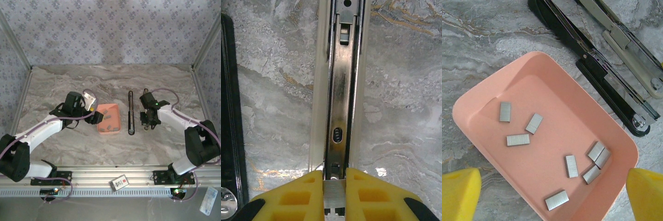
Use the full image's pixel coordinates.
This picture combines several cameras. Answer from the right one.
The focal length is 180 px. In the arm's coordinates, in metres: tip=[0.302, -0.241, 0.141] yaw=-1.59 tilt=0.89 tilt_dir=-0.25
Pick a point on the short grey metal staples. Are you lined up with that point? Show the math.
Short grey metal staples: pixel (517, 139)
Where the gripper would land if it went straight down: (524, 184)
Gap right in the picture: about -0.012 m
Gap up in the picture: about 0.050 m
Picture right, in the arm's axes = (cos(yaw), sin(yaw)) = (cos(-1.59), sin(-1.59)) = (-0.019, -1.000)
Picture up, in the arm's axes = (-sin(yaw), cos(yaw)) = (1.000, -0.019)
Move = gap right * picture right + gap up * picture up = -0.012 * (-0.019, -1.000) + 0.050 * (1.000, -0.019) = (0.050, 0.011) m
New position = tip + move = (0.302, -0.241) + (0.050, 0.011) = (0.352, -0.230) m
Distance to move = sqrt(0.050^2 + 0.011^2) = 0.051 m
Lined up (within 0.02 m)? 0.051 >= 0.02, so no
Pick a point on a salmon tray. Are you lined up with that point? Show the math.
Salmon tray: pixel (470, 124)
Where the gripper would land if it went straight down: (524, 184)
Gap right in the picture: about -0.067 m
Gap up in the picture: about 0.065 m
Picture right, in the arm's axes = (cos(yaw), sin(yaw)) = (cos(-1.59), sin(-1.59)) = (-0.019, -1.000)
Picture up, in the arm's axes = (-sin(yaw), cos(yaw)) = (1.000, -0.019)
Move = gap right * picture right + gap up * picture up = -0.067 * (-0.019, -1.000) + 0.065 * (1.000, -0.019) = (0.066, 0.066) m
New position = tip + move = (0.302, -0.241) + (0.066, 0.066) = (0.368, -0.175) m
Distance to move = sqrt(0.066^2 + 0.066^2) = 0.093 m
Lined up (within 0.02 m)? 0.093 >= 0.02, so no
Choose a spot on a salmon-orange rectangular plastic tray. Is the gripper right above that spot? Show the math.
Salmon-orange rectangular plastic tray: pixel (461, 115)
Where the gripper would land if it went straight down: (524, 184)
Gap right in the picture: about -0.073 m
Gap up in the picture: about 0.068 m
Picture right, in the arm's axes = (cos(yaw), sin(yaw)) = (cos(-1.59), sin(-1.59)) = (-0.019, -1.000)
Picture up, in the arm's axes = (-sin(yaw), cos(yaw)) = (1.000, -0.019)
Move = gap right * picture right + gap up * picture up = -0.073 * (-0.019, -1.000) + 0.068 * (1.000, -0.019) = (0.069, 0.072) m
New position = tip + move = (0.302, -0.241) + (0.069, 0.072) = (0.371, -0.169) m
Distance to move = sqrt(0.069^2 + 0.072^2) = 0.100 m
Lined up (within 0.02 m)? 0.100 >= 0.02, so no
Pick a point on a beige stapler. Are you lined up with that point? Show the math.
Beige stapler: pixel (631, 50)
Where the gripper would land if it went straight down: (524, 184)
Gap right in the picture: about 0.169 m
Gap up in the picture: about 0.212 m
Picture right, in the arm's axes = (cos(yaw), sin(yaw)) = (cos(-1.59), sin(-1.59)) = (-0.019, -1.000)
Picture up, in the arm's axes = (-sin(yaw), cos(yaw)) = (1.000, -0.019)
Move = gap right * picture right + gap up * picture up = 0.169 * (-0.019, -1.000) + 0.212 * (1.000, -0.019) = (0.209, -0.173) m
New position = tip + move = (0.302, -0.241) + (0.209, -0.173) = (0.511, -0.414) m
Distance to move = sqrt(0.209^2 + (-0.173)^2) = 0.271 m
Lined up (within 0.02 m)? 0.271 >= 0.02, so no
